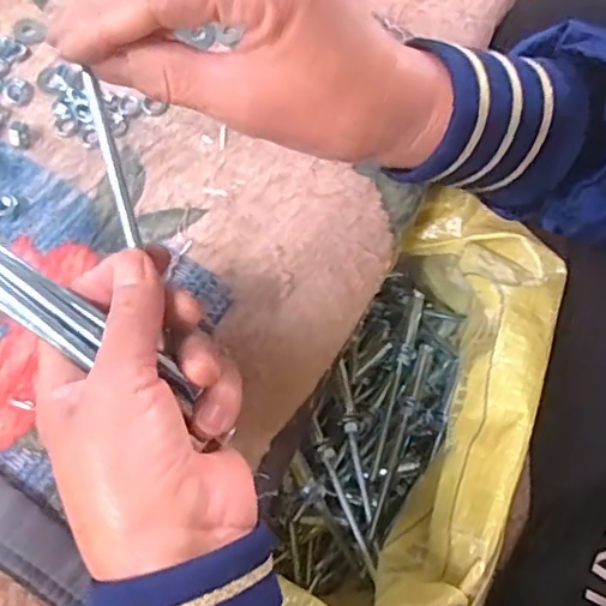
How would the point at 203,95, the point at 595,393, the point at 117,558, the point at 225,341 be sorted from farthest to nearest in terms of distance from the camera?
the point at 595,393, the point at 225,341, the point at 203,95, the point at 117,558

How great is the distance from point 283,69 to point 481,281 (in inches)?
8.68

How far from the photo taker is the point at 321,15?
221mm

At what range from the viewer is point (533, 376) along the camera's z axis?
35.7 cm

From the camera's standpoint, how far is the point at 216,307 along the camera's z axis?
315 millimetres

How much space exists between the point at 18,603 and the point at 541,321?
292 millimetres

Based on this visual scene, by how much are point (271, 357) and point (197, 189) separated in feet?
0.312

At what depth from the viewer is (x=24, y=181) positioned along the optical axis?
1.129 ft

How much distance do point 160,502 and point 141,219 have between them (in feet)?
0.560

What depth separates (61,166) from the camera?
0.348 m

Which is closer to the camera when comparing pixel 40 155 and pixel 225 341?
pixel 225 341

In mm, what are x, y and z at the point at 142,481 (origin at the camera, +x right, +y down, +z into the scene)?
(-51, 56, 207)

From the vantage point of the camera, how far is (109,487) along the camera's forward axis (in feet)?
0.679

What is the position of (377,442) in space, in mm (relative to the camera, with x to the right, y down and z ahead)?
(50, 96, 464)

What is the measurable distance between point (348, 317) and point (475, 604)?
0.504 feet

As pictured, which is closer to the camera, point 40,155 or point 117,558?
point 117,558

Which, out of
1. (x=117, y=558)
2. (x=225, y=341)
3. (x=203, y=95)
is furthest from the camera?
(x=225, y=341)

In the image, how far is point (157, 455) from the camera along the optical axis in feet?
0.700

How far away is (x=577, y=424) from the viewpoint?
17.22 inches

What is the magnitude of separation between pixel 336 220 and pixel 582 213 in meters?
0.116

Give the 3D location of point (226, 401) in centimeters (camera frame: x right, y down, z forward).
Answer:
(-3.0, 3.8, 25.4)

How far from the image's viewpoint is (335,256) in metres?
0.352

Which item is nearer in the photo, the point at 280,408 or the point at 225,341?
the point at 225,341
